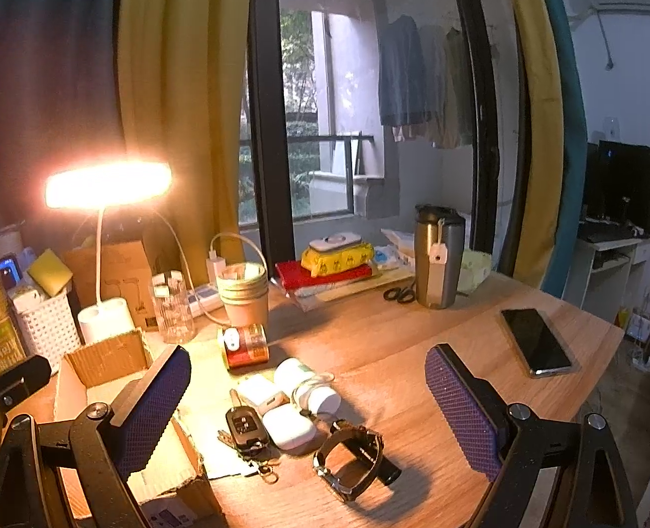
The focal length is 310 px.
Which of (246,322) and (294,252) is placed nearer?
(246,322)

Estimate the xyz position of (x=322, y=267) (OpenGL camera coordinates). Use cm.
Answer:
(-0.5, -0.7, -59.3)

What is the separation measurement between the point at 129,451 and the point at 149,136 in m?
0.567

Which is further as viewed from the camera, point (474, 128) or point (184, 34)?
point (474, 128)

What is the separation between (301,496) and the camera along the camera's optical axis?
0.218 m

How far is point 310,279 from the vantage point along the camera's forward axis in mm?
594

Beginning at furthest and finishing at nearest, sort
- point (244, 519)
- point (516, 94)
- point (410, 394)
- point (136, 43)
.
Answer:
point (516, 94)
point (136, 43)
point (410, 394)
point (244, 519)

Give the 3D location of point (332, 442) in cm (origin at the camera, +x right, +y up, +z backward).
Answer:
(0.9, -16.3, -25.0)

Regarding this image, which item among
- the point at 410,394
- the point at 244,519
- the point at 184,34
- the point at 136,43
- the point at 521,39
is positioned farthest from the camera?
the point at 521,39

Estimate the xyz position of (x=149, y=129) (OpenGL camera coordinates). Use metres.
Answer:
(-0.321, 0.249, -0.465)

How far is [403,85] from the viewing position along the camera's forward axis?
4.805ft

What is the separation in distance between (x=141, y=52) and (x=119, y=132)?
0.159 meters

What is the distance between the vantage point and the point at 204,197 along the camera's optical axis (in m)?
0.568

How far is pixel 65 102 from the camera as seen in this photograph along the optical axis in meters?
0.361

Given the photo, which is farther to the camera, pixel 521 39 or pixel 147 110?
pixel 521 39

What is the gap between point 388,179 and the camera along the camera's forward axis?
239.4 centimetres

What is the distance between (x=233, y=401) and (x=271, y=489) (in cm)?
13.1

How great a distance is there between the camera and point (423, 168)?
93.30 inches

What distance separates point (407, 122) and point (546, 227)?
98.4 centimetres

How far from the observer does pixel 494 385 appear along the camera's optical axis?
32.2 centimetres

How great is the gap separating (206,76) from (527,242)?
1.162 meters

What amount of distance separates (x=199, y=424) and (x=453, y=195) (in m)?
2.485

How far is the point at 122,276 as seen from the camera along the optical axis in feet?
1.440
